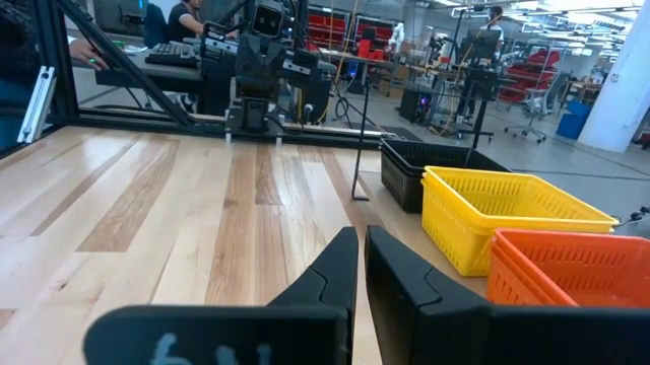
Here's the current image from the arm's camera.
fingertips to the yellow basket near (506, 192) along approach axis:
268 mm
the yellow basket near (506, 192) left-right relation to gripper:
right
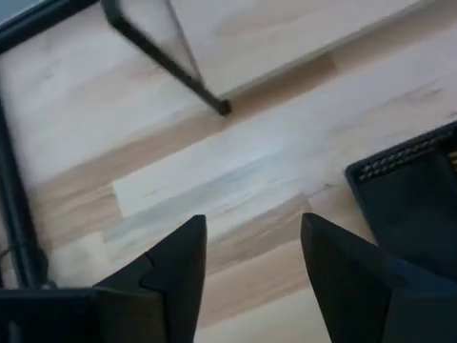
fingertips to the half-hidden black basket near (438, 187) along approach axis:
164 mm
the half-hidden black basket near (438, 187) left-right relation to gripper:
right
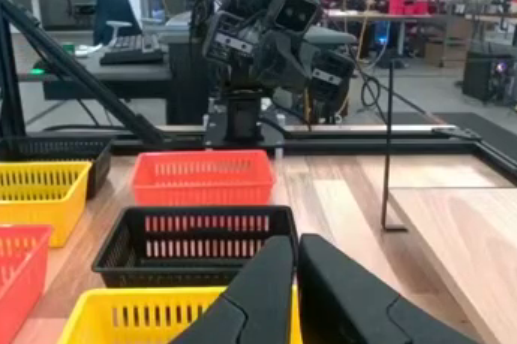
fingertips to the black basket near (185, 246) along approach axis:
334 mm
the black basket near (185, 246) left-right relation to gripper:
left
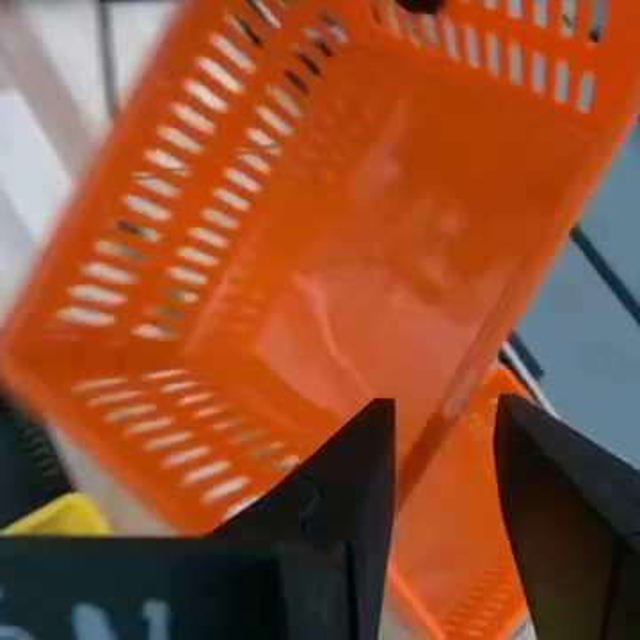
fingertips to the yellow basket near (70, 516) along approach axis:
150 mm
the yellow basket near (70, 516) left-right relation to gripper:
left
